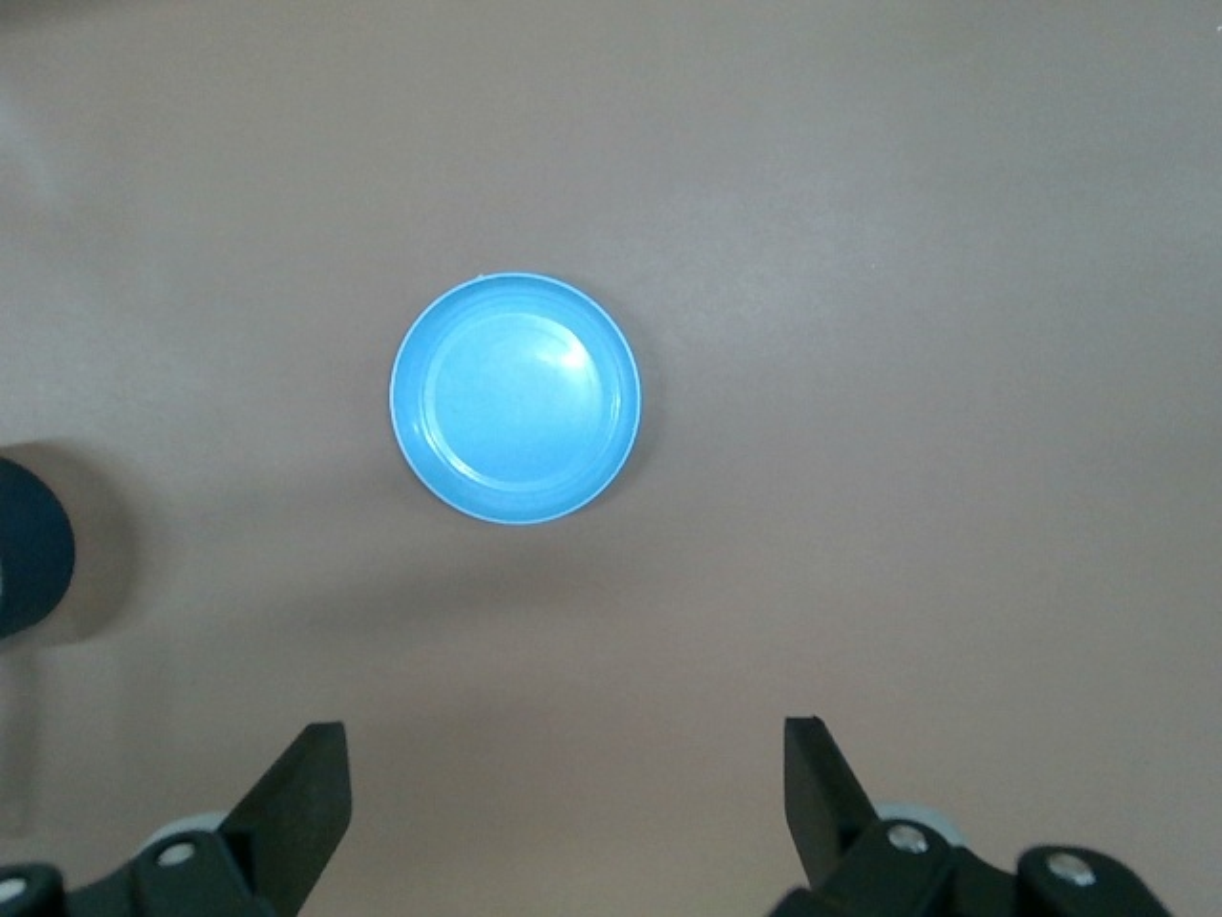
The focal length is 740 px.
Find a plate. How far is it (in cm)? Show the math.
Pixel: (516, 381)
Edge pixels: (426, 310), (604, 488)
Apparent span = √((604 − 426)² + (488 − 310)²) = 252 px
Physical span ≈ 19.9 cm
Distance from the camera = focal length × physical span / apparent span = 740 × 19.9 / 252 = 58.4 cm
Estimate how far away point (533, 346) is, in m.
0.593
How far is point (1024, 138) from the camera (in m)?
0.577
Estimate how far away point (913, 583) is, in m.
0.623
